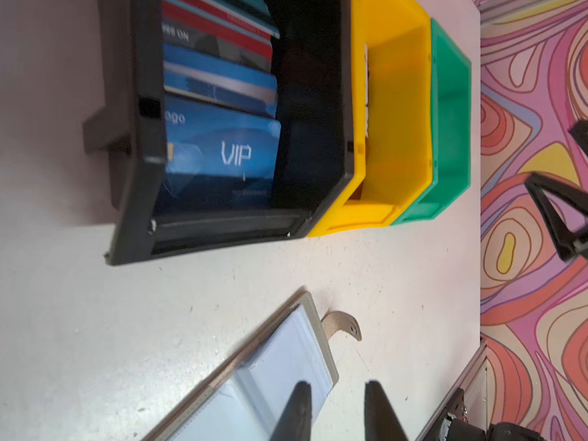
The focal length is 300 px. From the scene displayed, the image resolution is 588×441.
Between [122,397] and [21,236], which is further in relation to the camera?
[122,397]

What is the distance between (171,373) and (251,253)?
8.5 centimetres

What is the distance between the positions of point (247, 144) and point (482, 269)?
718 mm

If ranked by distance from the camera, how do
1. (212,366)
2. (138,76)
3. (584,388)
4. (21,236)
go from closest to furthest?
(138,76)
(21,236)
(212,366)
(584,388)

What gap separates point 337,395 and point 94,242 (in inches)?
9.79

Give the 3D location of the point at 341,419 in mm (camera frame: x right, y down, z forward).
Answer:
(51, 194, 307)

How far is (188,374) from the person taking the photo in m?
0.201

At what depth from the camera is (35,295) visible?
156 mm

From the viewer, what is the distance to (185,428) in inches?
7.74

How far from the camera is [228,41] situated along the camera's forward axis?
193mm

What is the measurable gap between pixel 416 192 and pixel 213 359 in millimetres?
212

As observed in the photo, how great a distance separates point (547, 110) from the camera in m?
0.585

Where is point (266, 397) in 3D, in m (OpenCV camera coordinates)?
(-0.019, 0.124, 0.229)

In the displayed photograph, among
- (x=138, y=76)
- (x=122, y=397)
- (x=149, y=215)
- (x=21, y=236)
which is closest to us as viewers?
(x=138, y=76)

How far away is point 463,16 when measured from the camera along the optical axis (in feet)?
1.779

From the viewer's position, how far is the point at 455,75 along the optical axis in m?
0.348

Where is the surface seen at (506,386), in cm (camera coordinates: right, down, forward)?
(52.1, 38.1, 66.6)

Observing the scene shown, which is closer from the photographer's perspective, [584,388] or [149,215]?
[149,215]

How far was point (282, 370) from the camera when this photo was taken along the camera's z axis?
0.777ft

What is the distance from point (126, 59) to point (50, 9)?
79 millimetres

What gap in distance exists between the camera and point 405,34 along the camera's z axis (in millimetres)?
276

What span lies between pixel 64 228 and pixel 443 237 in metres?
0.488

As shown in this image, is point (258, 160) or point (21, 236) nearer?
point (21, 236)
